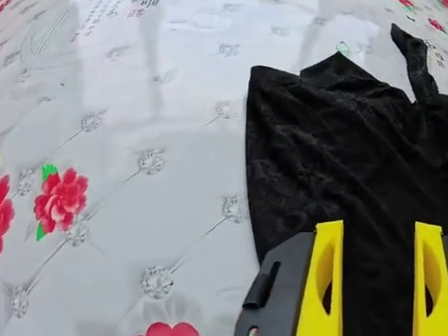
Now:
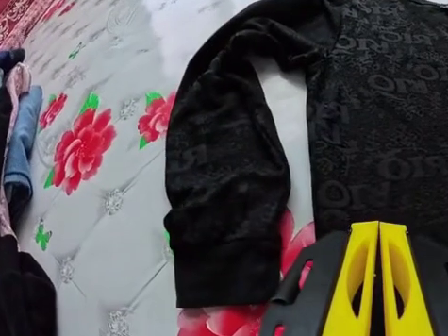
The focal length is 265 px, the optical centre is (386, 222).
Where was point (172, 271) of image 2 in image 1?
out of view
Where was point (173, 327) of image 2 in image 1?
out of view
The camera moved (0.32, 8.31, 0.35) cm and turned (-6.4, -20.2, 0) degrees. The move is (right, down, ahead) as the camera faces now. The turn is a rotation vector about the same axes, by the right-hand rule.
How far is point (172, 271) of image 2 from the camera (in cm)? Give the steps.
Match in image 1: out of view, so can't triangulate
Estimated depth ≈ 20.6 cm
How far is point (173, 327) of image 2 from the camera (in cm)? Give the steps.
Match in image 1: out of view, so can't triangulate
Estimated depth ≈ 19.3 cm
